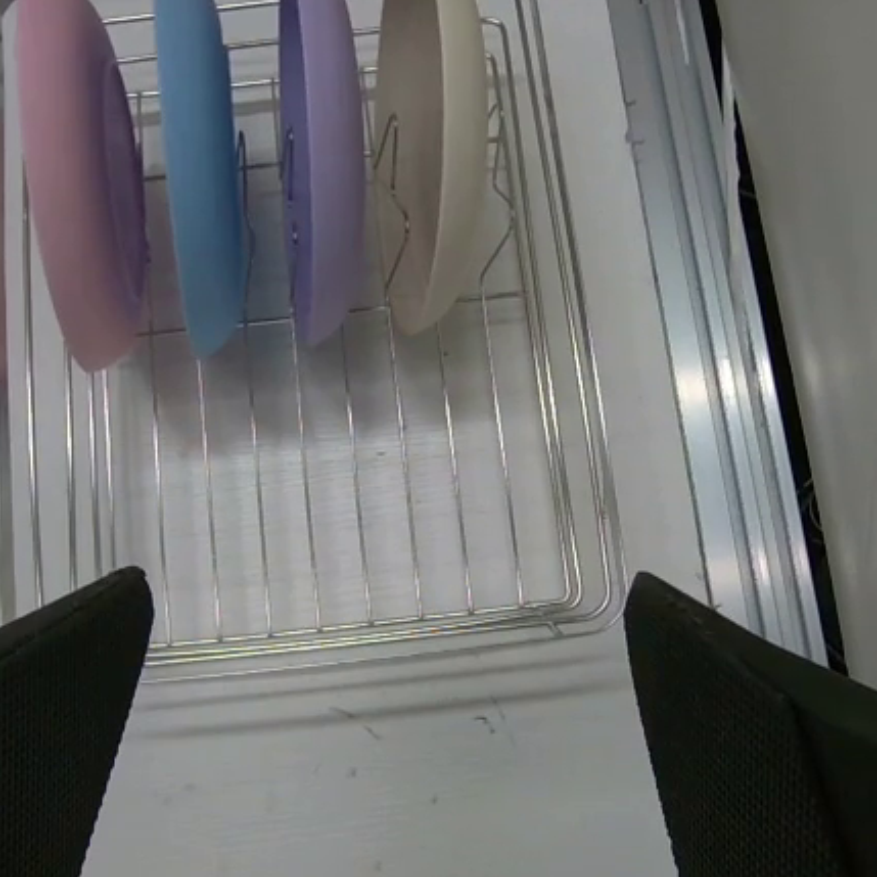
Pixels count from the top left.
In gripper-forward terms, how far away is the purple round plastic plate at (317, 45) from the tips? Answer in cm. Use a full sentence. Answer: Projected onto the approach axis, the distance from the fingertips to the purple round plastic plate at (317, 45) comes to 27.6 cm.
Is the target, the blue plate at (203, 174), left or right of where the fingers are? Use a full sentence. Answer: To bring the tool in line with the blue plate at (203, 174), nudge it left.
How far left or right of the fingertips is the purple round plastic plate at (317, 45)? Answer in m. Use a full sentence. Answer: Relative to the jaws, the side-to-side position of the purple round plastic plate at (317, 45) is 0.038 m to the left.
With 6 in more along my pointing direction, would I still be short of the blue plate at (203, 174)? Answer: yes
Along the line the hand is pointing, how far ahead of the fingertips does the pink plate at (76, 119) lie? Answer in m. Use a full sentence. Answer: Only counting the approach direction, the pink plate at (76, 119) is forward of the fingertip plane by 0.262 m.
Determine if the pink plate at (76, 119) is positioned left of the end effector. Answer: yes
